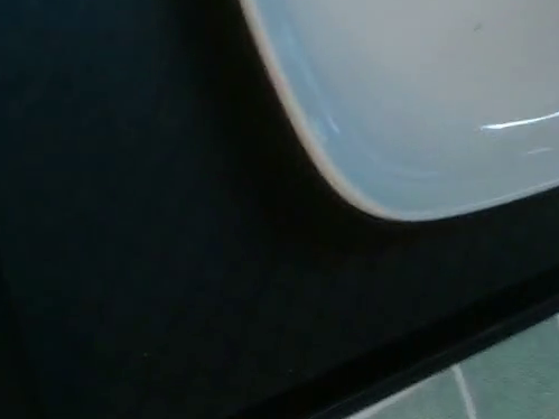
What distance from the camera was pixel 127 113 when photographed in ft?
0.888

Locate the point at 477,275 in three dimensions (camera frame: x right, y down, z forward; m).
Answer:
(0.063, 0.021, 0.336)

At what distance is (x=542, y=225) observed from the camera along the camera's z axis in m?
0.351

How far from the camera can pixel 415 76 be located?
322 mm

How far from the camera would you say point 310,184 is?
30.2 cm

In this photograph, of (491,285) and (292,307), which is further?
(491,285)

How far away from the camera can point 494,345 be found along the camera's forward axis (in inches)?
13.28

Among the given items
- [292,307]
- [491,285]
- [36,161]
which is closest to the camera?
[36,161]

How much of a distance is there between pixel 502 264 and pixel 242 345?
101 mm

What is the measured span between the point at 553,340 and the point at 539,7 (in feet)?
0.367

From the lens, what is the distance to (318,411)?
0.294m

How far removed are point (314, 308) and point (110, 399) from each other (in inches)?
2.73

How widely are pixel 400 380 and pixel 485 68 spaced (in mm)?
103

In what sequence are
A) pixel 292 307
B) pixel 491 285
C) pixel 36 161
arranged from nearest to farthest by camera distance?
1. pixel 36 161
2. pixel 292 307
3. pixel 491 285

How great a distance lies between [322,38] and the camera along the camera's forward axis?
11.98 inches

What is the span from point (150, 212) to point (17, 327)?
52mm

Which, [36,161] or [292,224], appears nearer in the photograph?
[36,161]

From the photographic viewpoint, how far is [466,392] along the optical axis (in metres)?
0.341

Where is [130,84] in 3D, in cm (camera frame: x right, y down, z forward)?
(-4.0, -3.4, 27.2)

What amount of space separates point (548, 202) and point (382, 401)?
0.293 ft

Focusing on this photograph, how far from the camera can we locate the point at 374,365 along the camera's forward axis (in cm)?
30.9

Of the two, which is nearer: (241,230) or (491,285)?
(241,230)

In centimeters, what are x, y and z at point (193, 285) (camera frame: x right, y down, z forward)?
(-2.4, 2.1, 27.8)
